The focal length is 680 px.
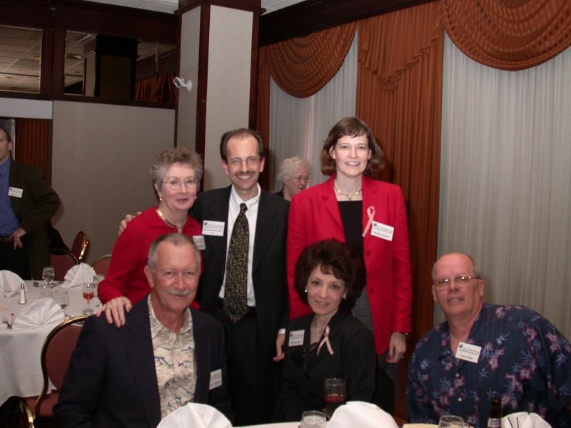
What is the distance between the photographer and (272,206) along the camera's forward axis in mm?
3086

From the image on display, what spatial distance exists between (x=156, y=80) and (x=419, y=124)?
431 centimetres

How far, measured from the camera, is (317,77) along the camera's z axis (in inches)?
308

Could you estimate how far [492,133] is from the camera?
5836 mm

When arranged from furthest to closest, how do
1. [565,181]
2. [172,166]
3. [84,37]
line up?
[84,37] → [565,181] → [172,166]

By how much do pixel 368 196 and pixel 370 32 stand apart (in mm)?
4327

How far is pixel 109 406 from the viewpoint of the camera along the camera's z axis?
89.0 inches

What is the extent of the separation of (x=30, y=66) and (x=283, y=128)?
3.42m

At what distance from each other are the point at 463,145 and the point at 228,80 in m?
2.28

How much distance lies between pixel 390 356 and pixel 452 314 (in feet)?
1.82

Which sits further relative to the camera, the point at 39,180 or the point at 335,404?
the point at 39,180

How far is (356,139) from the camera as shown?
3.01m

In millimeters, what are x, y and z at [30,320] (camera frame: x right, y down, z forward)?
(-1391, 582, 3682)

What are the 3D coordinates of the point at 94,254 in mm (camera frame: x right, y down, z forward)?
(-2537, 536, 8977)

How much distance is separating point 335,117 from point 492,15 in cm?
253

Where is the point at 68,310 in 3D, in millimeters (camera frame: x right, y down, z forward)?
(-1347, 600, 4188)

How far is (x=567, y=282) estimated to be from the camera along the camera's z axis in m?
5.20

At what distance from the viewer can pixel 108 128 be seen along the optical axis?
9016mm

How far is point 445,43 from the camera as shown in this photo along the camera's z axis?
244 inches

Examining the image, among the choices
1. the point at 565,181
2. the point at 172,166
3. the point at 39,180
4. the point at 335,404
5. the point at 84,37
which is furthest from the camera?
the point at 84,37

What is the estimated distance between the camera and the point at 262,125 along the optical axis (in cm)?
892

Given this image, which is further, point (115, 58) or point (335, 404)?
point (115, 58)
